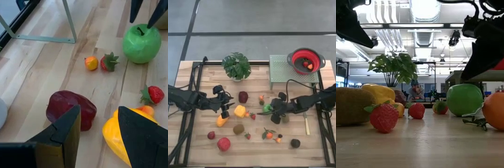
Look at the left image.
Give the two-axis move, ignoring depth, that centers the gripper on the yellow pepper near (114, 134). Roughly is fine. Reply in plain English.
Shift 28 millimetres to the right and 75 millimetres down.
